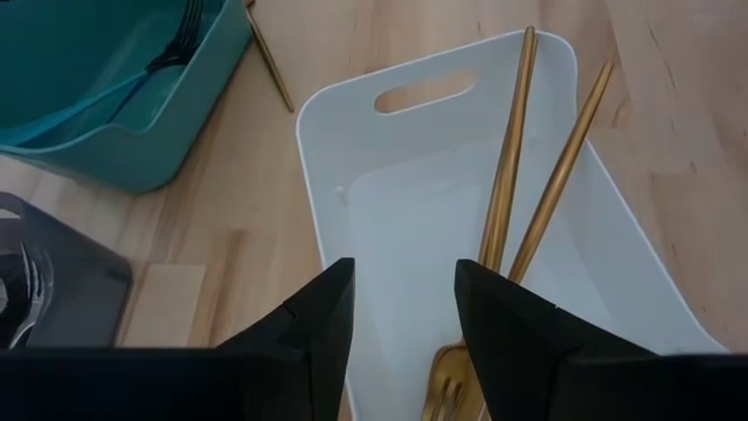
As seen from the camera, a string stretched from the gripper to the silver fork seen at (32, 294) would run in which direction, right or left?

left

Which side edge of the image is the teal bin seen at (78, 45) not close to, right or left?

right

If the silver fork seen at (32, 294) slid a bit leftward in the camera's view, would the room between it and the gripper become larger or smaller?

larger

